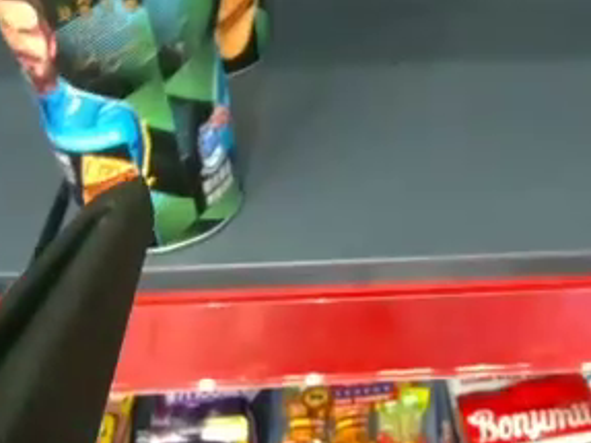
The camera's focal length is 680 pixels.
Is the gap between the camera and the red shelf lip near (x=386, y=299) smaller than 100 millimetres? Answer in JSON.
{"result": false}
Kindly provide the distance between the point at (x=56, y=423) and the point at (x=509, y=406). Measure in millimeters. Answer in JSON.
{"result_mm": 568}
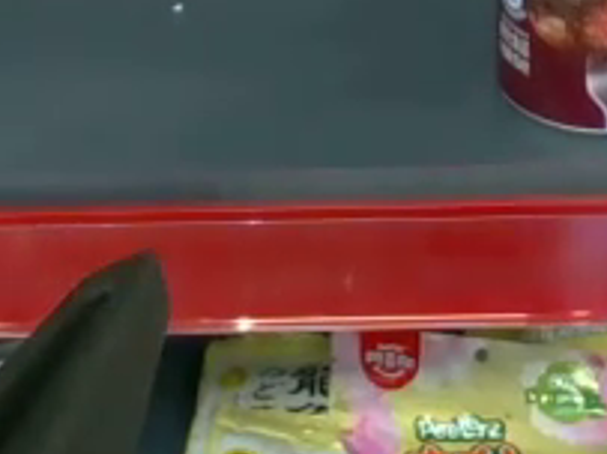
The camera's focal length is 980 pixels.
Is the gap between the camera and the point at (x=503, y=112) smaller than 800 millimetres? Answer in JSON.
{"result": true}
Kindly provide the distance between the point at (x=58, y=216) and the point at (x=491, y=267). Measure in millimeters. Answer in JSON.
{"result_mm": 130}
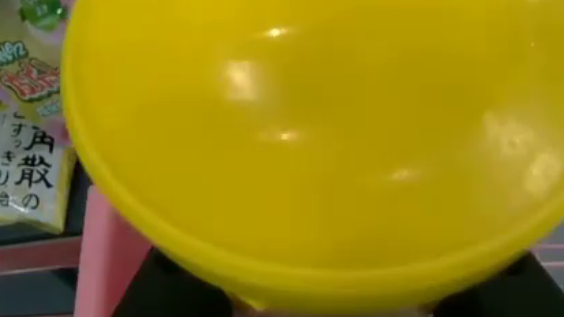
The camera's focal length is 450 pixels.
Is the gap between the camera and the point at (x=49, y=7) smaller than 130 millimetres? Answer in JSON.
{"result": false}
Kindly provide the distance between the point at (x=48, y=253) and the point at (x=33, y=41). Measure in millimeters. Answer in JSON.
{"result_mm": 256}
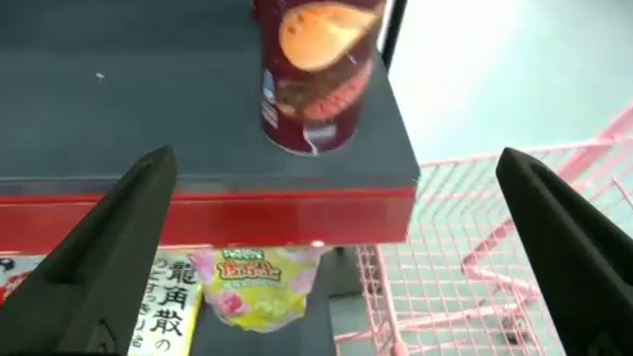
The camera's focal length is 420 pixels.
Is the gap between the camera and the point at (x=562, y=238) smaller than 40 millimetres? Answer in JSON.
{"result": false}
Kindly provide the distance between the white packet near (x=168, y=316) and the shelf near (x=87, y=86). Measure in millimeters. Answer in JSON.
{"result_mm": 387}
